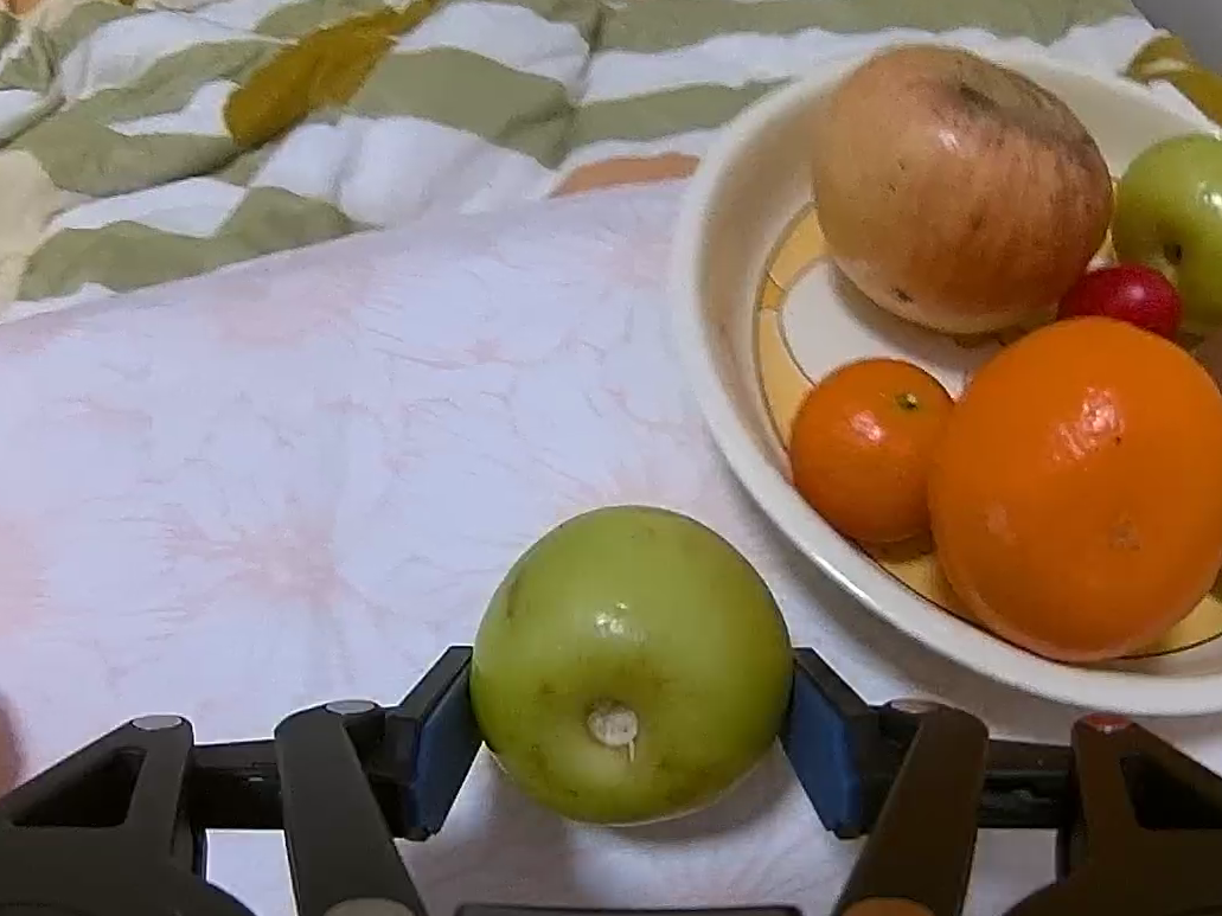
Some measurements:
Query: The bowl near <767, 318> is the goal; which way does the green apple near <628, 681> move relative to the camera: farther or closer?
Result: farther
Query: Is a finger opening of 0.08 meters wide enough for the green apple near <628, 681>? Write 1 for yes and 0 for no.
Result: 1
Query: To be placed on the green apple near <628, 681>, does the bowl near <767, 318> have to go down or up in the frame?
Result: down
